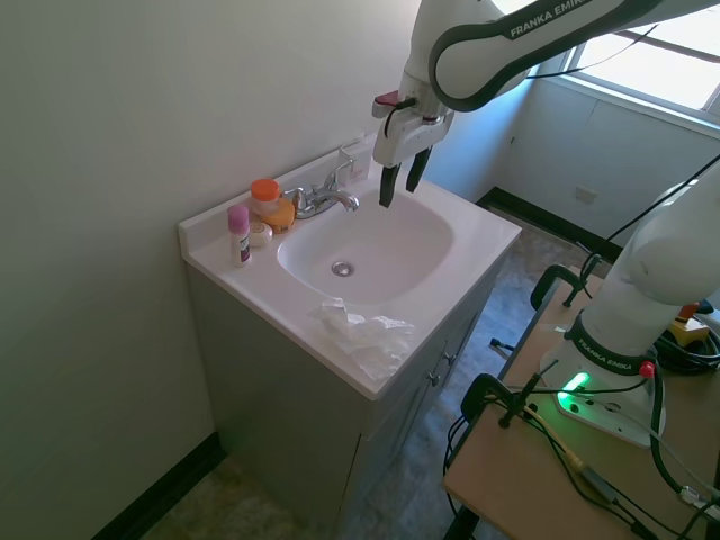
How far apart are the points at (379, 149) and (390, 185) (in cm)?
8.6
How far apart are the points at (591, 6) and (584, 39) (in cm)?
3.2
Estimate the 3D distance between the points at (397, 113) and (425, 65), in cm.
7.7
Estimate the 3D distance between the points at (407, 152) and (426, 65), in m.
0.13
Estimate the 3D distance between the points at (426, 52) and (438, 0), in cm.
6.4
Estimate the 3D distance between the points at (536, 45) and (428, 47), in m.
0.18
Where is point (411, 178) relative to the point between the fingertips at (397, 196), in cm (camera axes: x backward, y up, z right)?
-1.2, 3.6, 2.7
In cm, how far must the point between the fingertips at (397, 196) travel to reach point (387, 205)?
4.9
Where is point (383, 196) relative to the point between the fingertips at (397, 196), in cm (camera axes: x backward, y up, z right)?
4.4, -0.7, -3.0
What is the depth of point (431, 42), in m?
0.62
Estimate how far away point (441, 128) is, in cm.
78.2
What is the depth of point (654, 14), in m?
0.46
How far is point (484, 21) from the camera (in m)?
0.60
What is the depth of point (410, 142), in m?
0.71
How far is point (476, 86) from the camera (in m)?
0.54
